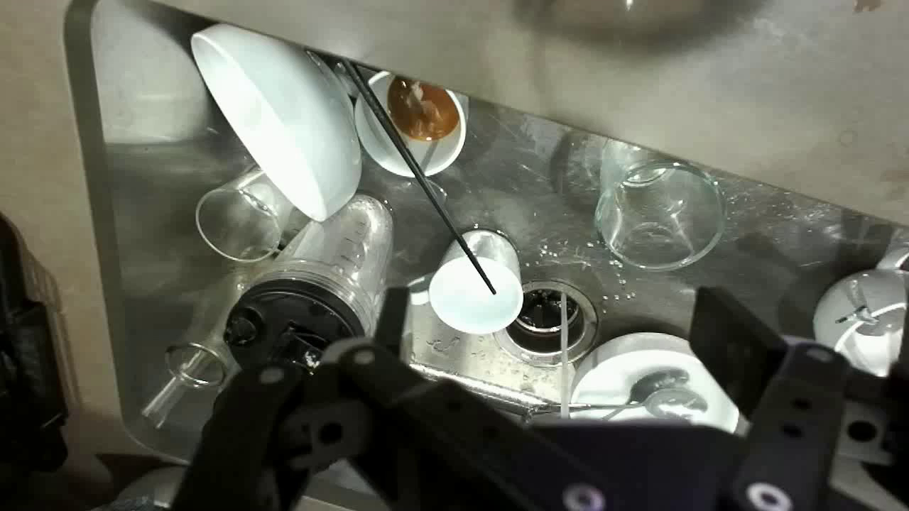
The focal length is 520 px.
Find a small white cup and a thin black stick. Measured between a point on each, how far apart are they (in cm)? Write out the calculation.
Small white cup: at (474, 311), depth ≈ 49.8 cm
Thin black stick: at (367, 94), depth ≈ 39.4 cm
Difference across the image ≈ 19.4 cm
Depth difference = 49.8 - 39.4 = 10.4 cm
Total distance = √(difference across the image² + depth difference²) = √(19.4² + 10.4²) = 22.0 cm
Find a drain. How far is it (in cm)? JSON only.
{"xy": [528, 339], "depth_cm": 60.9}
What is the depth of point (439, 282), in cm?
48.5
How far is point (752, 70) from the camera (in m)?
0.244
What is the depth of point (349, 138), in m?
0.390
